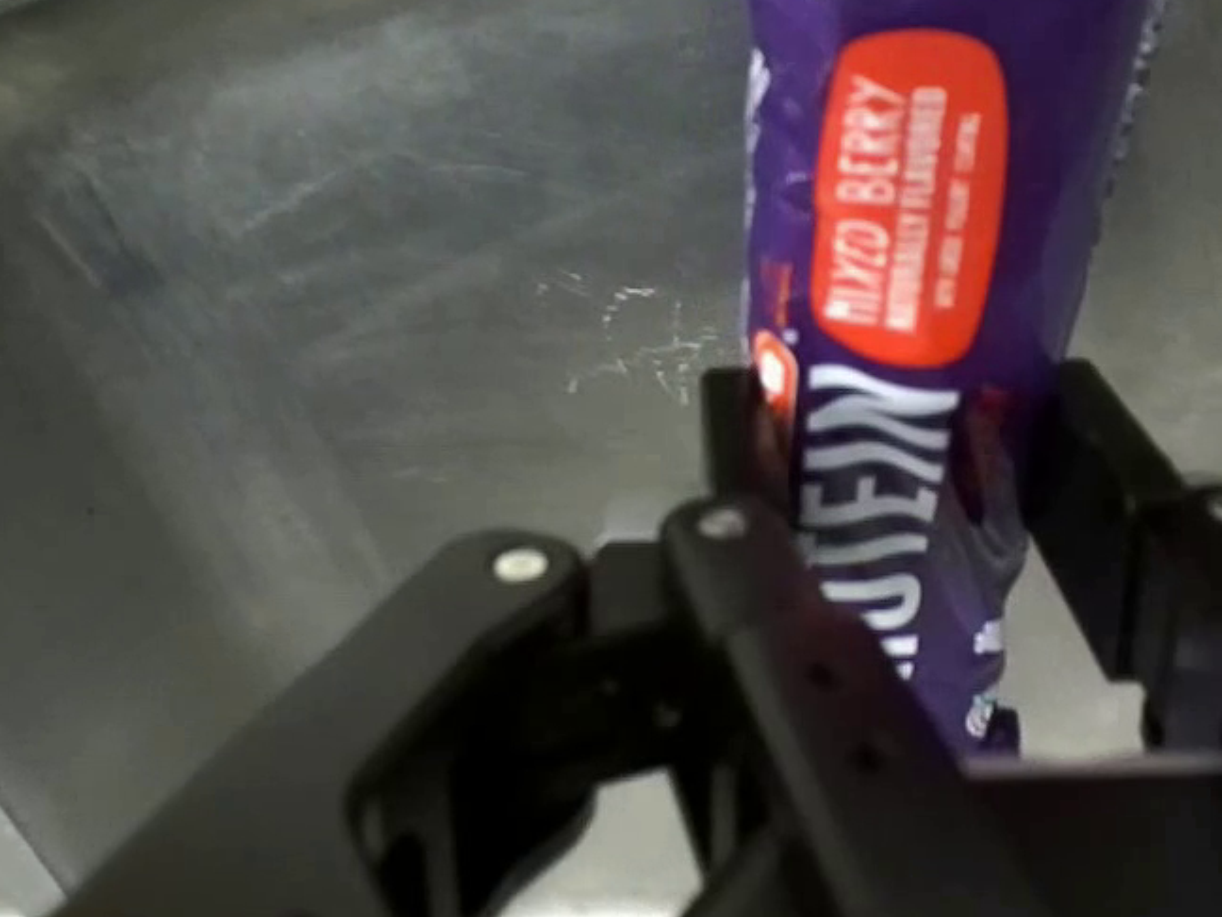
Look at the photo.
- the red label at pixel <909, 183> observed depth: 5 inches
